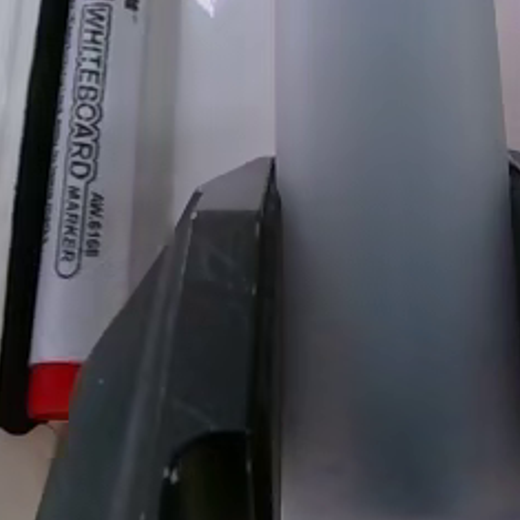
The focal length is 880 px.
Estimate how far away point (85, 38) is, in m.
0.153
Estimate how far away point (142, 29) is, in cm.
15.8
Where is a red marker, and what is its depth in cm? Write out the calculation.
Pixel: (82, 284)
Edge pixels: (64, 88), (141, 96)
Size in the image = sqrt((141 - 64)**2 + (96 - 88)**2) = 77 px
Actual size ~ 1.3 cm
Depth = focal length * actual size / size in the image = 880 * 1.3 / 77 = 14.9 cm
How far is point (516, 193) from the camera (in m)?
0.088
